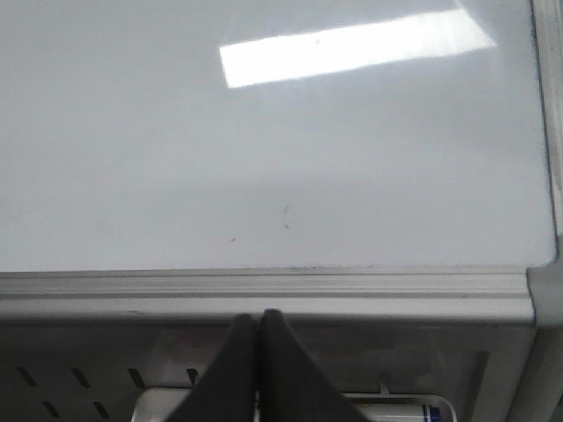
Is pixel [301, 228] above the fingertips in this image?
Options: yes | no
yes
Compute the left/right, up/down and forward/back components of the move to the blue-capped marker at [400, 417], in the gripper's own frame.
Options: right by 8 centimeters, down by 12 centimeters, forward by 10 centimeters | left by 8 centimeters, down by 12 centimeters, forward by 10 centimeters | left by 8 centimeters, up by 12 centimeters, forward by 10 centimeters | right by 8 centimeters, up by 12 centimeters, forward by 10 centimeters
right by 8 centimeters, down by 12 centimeters, forward by 10 centimeters
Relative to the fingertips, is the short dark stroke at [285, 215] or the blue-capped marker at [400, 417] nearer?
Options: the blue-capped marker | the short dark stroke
the short dark stroke
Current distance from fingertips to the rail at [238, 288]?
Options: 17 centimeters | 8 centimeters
8 centimeters
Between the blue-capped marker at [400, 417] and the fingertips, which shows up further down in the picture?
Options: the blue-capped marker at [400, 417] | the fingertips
the blue-capped marker at [400, 417]
